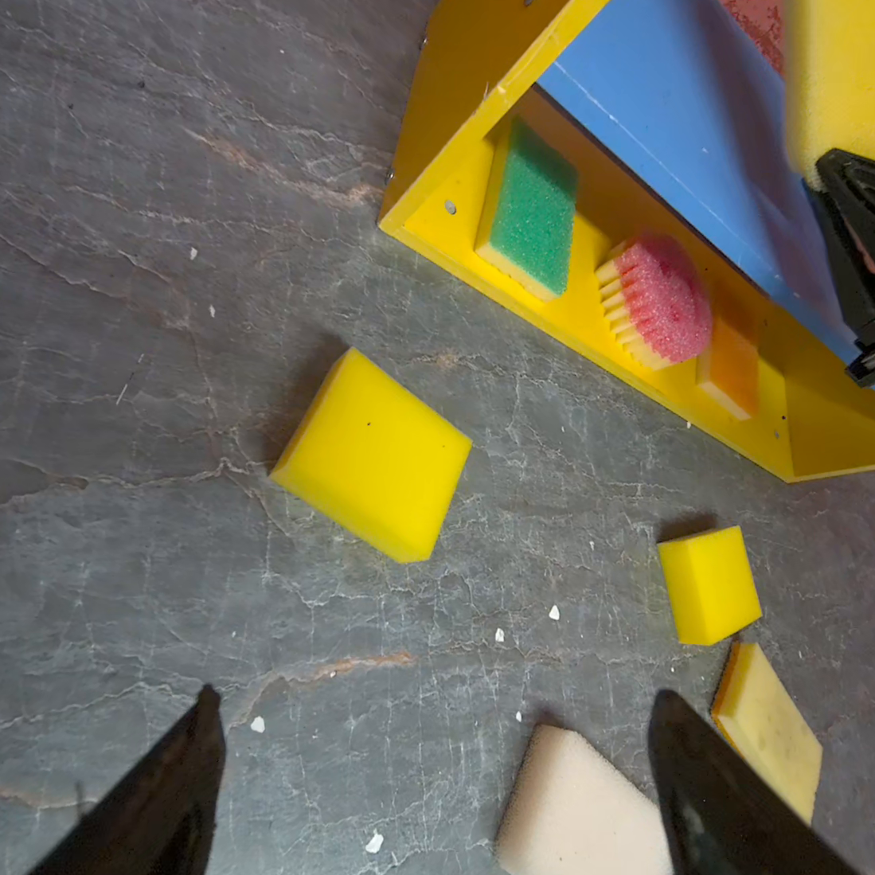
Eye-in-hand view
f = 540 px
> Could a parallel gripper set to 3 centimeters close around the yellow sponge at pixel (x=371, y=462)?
no
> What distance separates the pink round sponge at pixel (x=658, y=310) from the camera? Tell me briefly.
It's 41.5 centimeters away.
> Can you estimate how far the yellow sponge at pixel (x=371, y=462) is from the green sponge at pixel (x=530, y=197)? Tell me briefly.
Best guess: 23.1 centimeters.
